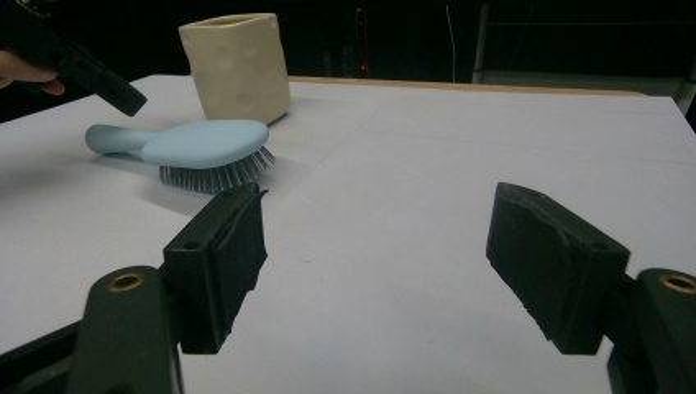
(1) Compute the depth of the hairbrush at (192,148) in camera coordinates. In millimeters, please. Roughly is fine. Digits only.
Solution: 257
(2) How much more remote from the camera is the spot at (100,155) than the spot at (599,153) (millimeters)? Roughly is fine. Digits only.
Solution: 91
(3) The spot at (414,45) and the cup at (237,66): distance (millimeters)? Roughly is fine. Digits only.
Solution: 1621
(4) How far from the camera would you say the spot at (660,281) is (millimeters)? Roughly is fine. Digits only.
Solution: 62
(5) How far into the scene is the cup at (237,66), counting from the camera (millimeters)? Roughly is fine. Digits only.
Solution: 343
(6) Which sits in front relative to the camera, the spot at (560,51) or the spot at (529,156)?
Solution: spot at (529,156)
